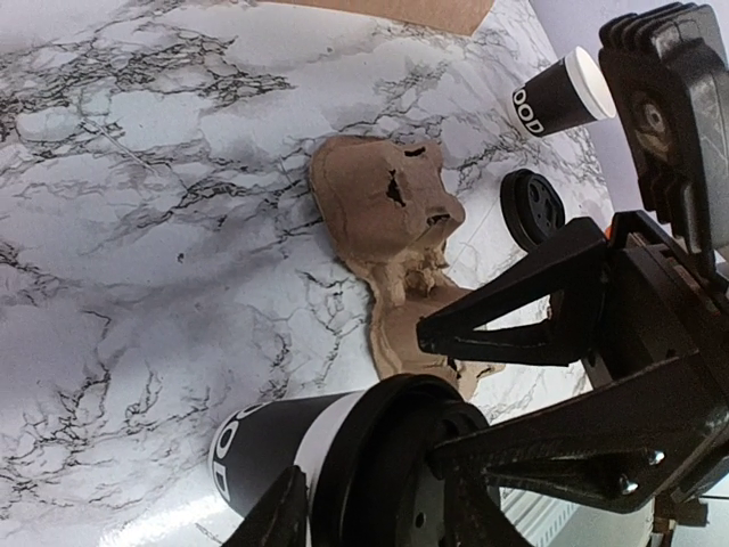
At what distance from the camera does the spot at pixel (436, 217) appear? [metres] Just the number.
0.237
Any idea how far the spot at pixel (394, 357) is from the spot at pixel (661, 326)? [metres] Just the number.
0.176
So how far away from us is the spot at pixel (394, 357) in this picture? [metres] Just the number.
0.249
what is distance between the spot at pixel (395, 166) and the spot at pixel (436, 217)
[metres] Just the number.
0.042
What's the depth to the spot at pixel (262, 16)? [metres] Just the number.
0.237
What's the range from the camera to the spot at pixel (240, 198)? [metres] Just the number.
0.214
